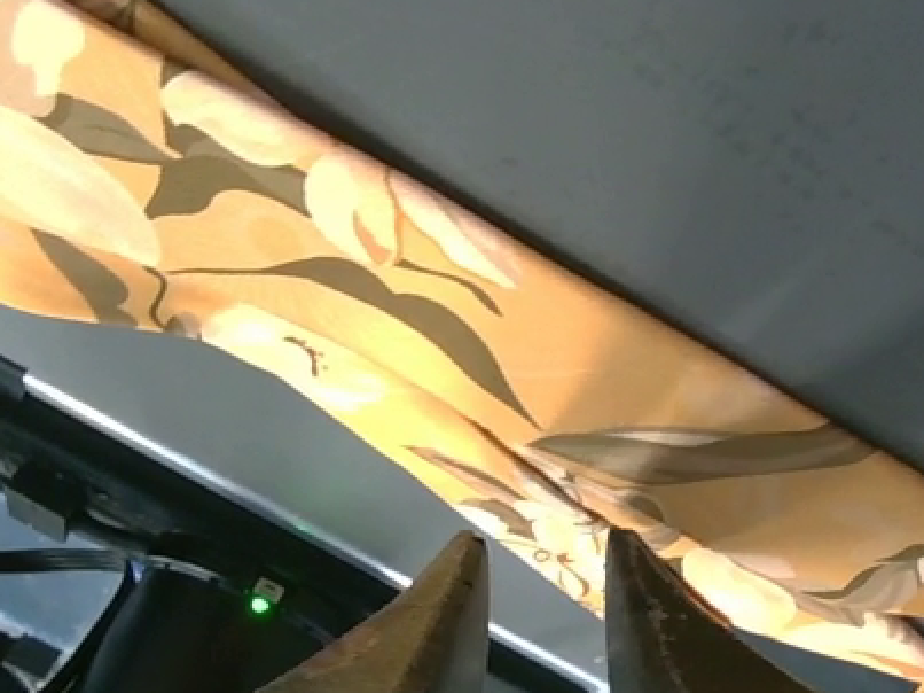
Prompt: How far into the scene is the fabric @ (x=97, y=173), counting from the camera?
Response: around 4.4 inches

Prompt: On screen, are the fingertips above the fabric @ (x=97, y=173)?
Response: no

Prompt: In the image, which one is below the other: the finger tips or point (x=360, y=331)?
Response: the finger tips

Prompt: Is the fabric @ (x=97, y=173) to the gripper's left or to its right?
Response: left

